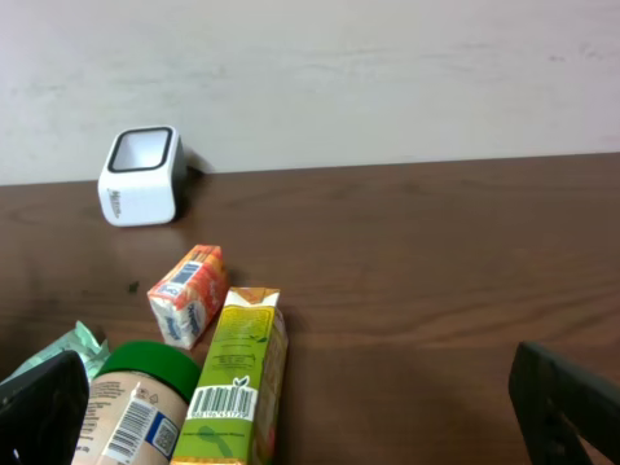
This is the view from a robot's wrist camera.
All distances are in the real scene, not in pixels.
Calculate the distance from pixel (5, 324) to pixel (476, 303). 41.0 centimeters
So how far away from us is pixel (159, 62) in this picture? 54.4 centimeters
What is the depth value of pixel (400, 272)? 39.4 centimeters
How much distance lies between pixel (486, 148) and pixel (306, 316), point to point? 39.6 centimeters
How far away from the viewer does pixel (42, 172) sit? 63.3 centimeters
